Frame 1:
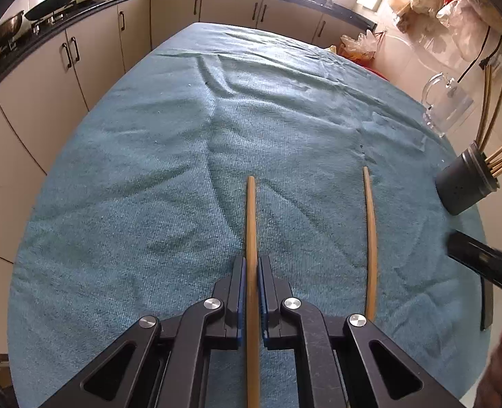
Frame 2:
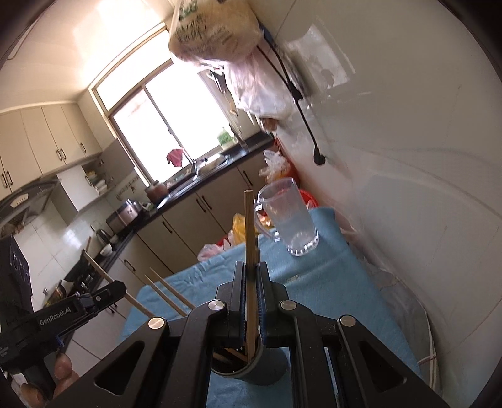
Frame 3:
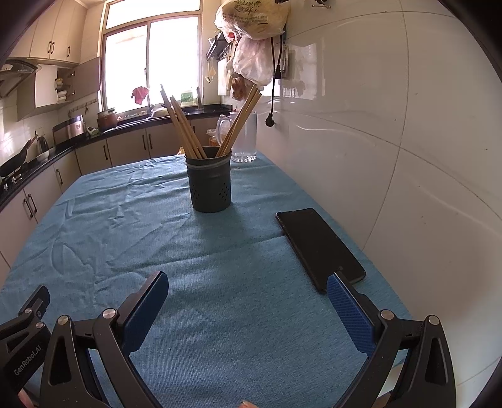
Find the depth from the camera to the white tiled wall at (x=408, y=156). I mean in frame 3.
The scene depth at the white tiled wall at (x=408, y=156) is 24.0 centimetres.
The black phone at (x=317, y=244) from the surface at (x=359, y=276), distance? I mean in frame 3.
The vector from the black phone at (x=317, y=244) to the surface at (x=359, y=276) has a length of 7.6 centimetres.
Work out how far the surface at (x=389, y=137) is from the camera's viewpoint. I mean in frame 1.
The surface at (x=389, y=137) is at a depth of 24.2 centimetres.
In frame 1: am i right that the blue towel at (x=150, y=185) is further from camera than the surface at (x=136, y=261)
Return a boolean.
True
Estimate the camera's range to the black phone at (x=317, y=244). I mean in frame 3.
Along the camera's viewing axis, the black phone at (x=317, y=244) is 25.7 centimetres out.
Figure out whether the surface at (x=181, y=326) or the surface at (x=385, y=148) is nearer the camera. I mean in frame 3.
Of the surface at (x=385, y=148) and the surface at (x=181, y=326), the shallower in depth is the surface at (x=181, y=326).
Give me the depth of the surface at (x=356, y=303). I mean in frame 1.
The depth of the surface at (x=356, y=303) is 12.8 centimetres.
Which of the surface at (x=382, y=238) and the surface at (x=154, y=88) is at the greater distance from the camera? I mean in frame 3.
Comparing the surface at (x=154, y=88) and the surface at (x=382, y=238), the more distant object is the surface at (x=154, y=88).
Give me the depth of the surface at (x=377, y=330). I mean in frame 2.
The estimated depth of the surface at (x=377, y=330) from the camera is 18.7 centimetres.
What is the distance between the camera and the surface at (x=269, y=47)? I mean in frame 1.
The surface at (x=269, y=47) sits 30.6 centimetres from the camera.
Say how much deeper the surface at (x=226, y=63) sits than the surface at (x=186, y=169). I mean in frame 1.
Behind the surface at (x=186, y=169), at a greater camera distance, sits the surface at (x=226, y=63), by 8.8 centimetres.
